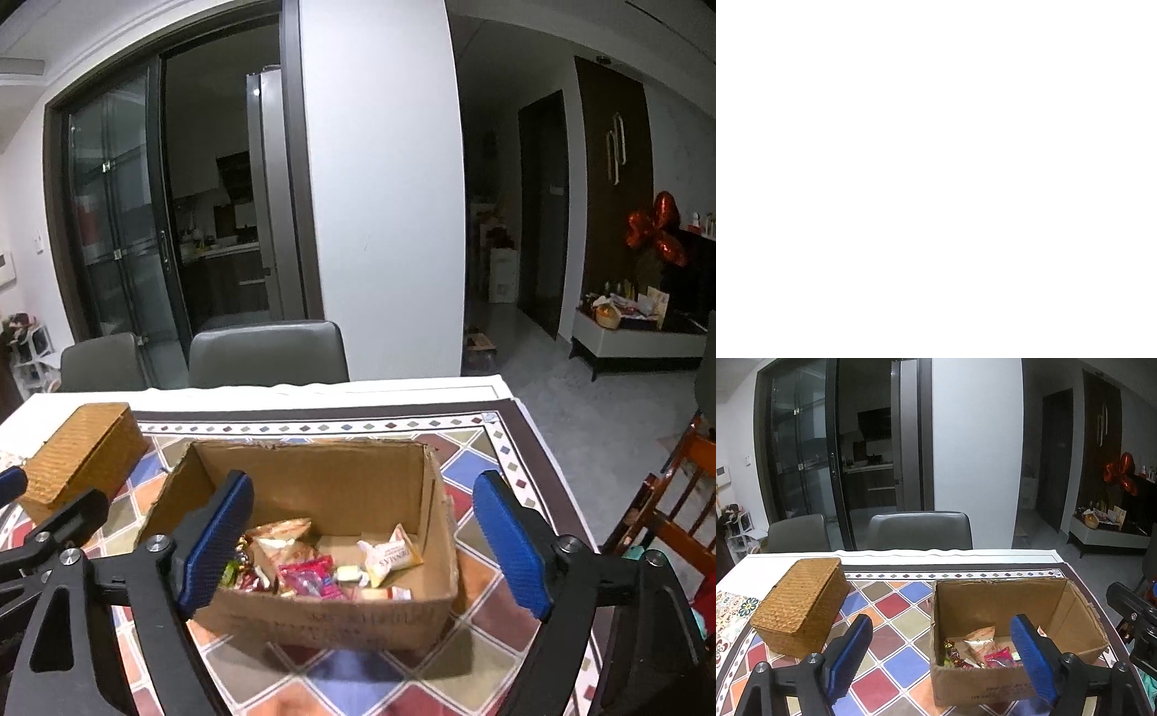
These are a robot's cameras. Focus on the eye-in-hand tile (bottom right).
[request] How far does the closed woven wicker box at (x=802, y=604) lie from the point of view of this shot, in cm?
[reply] 32.5 centimeters.
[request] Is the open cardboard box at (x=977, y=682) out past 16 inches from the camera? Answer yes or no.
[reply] No.
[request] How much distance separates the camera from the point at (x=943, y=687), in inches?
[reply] 7.5 inches.
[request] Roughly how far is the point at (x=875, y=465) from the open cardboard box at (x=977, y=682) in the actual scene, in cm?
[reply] 347.2 centimeters.
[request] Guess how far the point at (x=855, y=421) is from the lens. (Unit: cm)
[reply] 292.2 centimeters.
